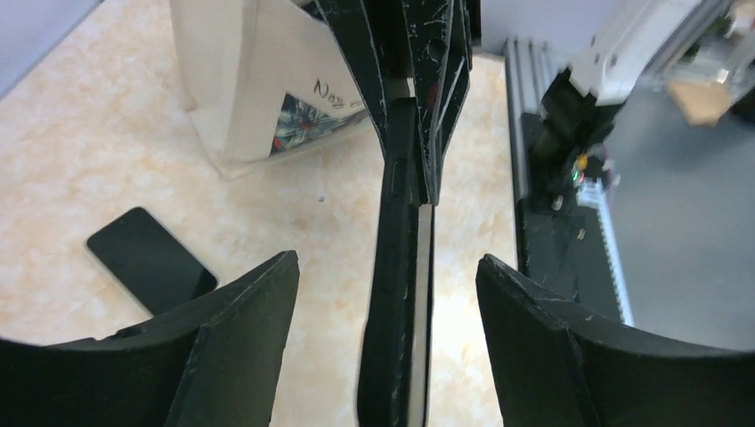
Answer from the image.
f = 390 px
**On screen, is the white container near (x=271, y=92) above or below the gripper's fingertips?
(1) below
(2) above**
2

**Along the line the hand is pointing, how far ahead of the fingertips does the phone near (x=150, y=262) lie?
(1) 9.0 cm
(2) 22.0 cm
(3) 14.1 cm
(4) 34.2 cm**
3

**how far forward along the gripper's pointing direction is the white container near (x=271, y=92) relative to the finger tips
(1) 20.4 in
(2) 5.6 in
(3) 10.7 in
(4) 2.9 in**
3

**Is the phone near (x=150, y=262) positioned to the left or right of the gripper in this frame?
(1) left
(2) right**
1

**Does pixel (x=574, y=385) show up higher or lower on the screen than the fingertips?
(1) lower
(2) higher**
1

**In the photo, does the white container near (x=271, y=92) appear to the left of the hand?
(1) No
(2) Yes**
2

